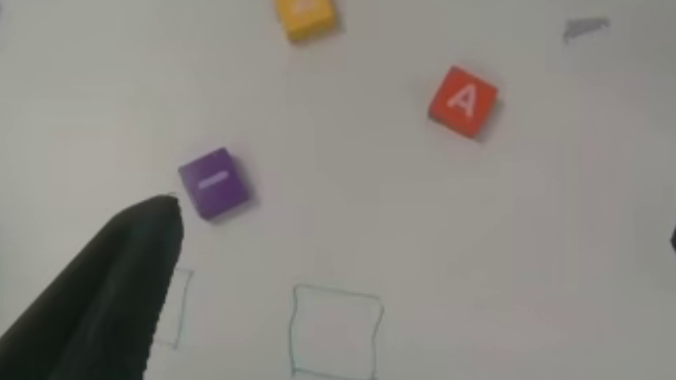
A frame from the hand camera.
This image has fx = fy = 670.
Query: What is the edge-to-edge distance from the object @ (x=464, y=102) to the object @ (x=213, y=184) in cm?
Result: 11.1 centimetres
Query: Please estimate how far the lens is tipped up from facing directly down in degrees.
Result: 14 deg
